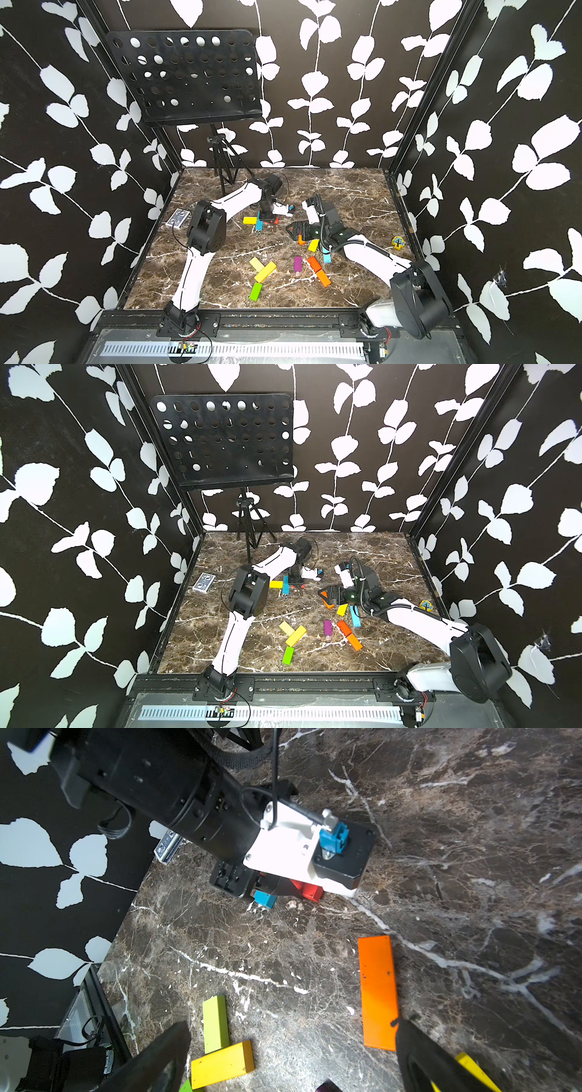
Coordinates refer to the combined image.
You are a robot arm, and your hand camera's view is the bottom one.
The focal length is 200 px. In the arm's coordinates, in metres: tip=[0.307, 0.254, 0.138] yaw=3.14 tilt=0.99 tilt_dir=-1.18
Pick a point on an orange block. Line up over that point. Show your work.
Orange block: pixel (377, 993)
Where the gripper would land: (355, 1022)
Error right in the picture: about 0.026 m
Error up in the picture: about 0.023 m
Picture right, in the arm's axes = (cos(yaw), sin(yaw)) = (cos(3.14), sin(3.14)) = (-1.000, 0.002)
Picture up, in the arm's axes = (-sin(yaw), cos(yaw)) = (-0.002, -1.000)
Move = error right * picture right + error up * picture up = 0.026 * (-1.000, 0.002) + 0.023 * (-0.002, -1.000) = (-0.026, -0.023) m
Goal = tip + move = (0.307, 0.254) + (-0.026, -0.023) = (0.281, 0.231) m
Distance to move = sqrt((-0.026)^2 + (-0.023)^2) = 0.035 m
Lined up before the move (within 0.02 m)? 0.035 >= 0.02, so no
